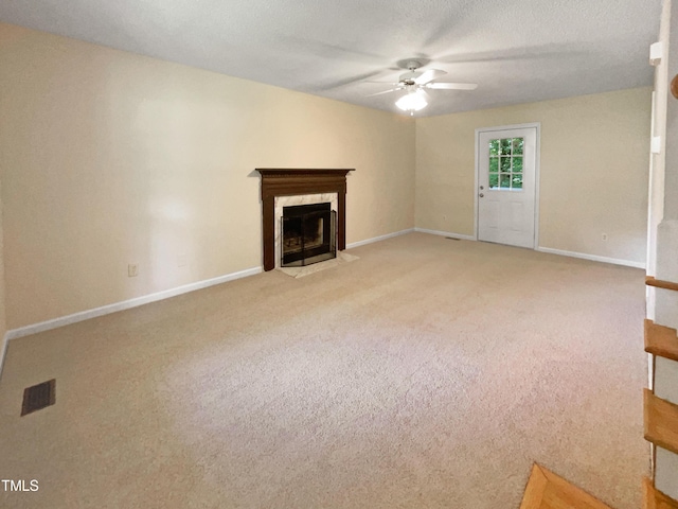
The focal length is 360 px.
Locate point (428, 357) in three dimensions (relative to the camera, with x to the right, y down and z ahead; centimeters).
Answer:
(62, 72, 248)

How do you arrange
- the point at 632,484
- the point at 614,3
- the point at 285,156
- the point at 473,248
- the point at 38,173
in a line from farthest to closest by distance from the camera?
1. the point at 473,248
2. the point at 285,156
3. the point at 38,173
4. the point at 614,3
5. the point at 632,484

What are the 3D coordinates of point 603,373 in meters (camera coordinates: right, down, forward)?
(1.67, 0.75, 2.25)

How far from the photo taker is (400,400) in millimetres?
2016

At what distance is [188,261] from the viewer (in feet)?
13.0

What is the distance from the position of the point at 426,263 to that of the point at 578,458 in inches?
139

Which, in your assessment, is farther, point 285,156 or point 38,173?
point 285,156

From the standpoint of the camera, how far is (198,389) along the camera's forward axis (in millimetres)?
2141

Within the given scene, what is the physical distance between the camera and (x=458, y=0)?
7.60 feet

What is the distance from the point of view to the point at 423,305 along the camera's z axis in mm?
3455

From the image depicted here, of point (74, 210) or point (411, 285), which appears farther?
point (411, 285)

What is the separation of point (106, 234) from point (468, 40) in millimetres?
3635

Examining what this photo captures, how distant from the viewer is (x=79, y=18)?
2.59 m

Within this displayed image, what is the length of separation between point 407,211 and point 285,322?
186 inches

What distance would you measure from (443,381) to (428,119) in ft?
19.4

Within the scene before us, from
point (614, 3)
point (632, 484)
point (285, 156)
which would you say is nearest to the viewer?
point (632, 484)

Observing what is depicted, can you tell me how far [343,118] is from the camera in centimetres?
562

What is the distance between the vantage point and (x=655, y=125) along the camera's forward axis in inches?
103

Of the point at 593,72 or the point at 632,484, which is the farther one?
the point at 593,72

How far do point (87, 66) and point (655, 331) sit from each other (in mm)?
4201

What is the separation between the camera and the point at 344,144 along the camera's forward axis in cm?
570

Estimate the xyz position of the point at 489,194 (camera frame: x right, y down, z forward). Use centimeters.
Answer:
(267, -106, 630)

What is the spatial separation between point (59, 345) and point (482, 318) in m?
3.43
